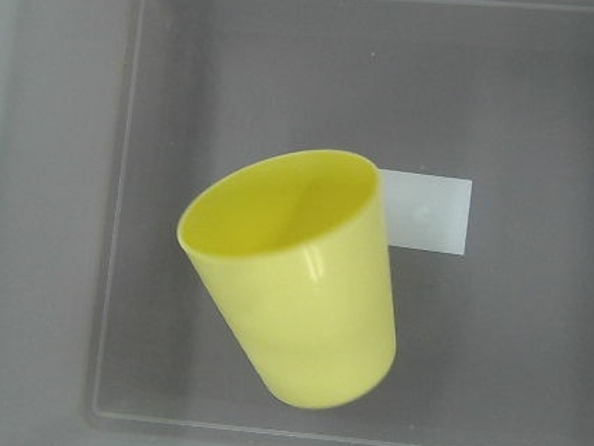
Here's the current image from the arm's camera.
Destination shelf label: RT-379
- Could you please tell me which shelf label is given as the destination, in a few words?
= Shelf label RT-379
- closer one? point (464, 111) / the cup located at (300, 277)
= cup located at (300, 277)
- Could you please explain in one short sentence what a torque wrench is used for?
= It tightens bolts or nuts to a specific torque.
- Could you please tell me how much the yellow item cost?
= Can't tell from the photo.
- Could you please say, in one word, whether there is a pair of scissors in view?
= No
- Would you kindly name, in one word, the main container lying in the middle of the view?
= Cup
